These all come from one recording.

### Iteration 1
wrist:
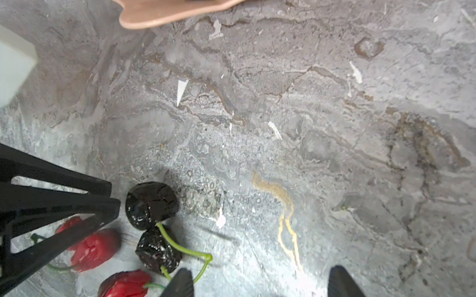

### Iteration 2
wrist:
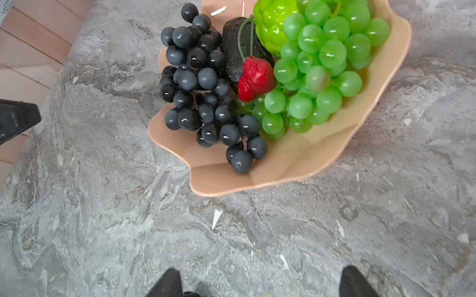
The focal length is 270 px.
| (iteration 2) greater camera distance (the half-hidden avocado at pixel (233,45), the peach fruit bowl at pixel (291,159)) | half-hidden avocado |
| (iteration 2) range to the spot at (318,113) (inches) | 8.1 |
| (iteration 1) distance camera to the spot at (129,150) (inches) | 9.1 |
